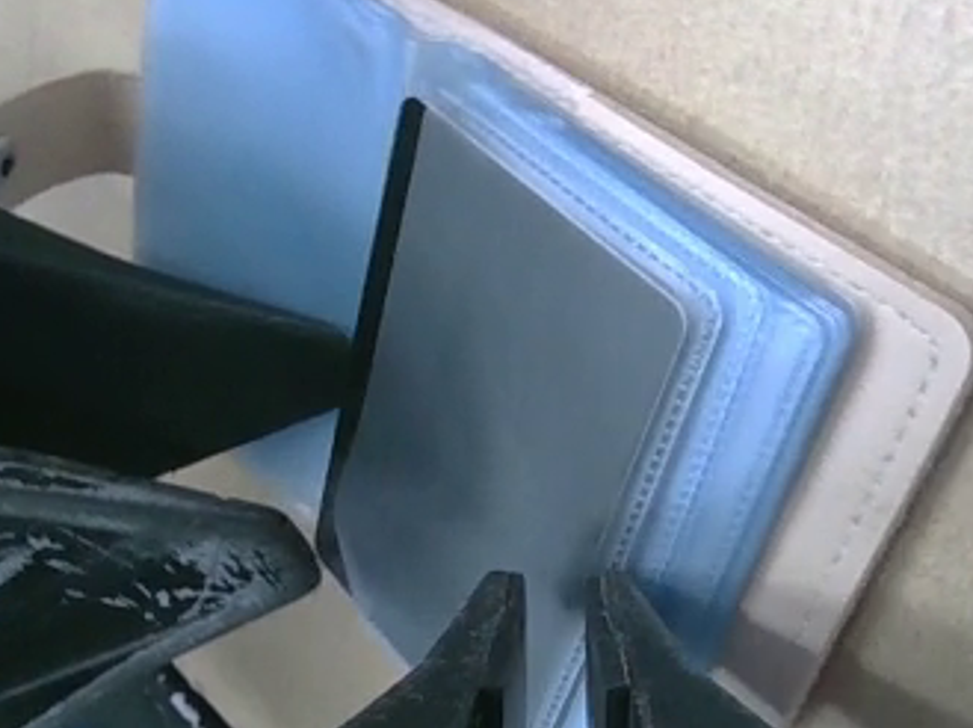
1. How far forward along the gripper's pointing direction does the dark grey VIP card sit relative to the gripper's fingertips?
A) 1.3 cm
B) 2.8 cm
B) 2.8 cm
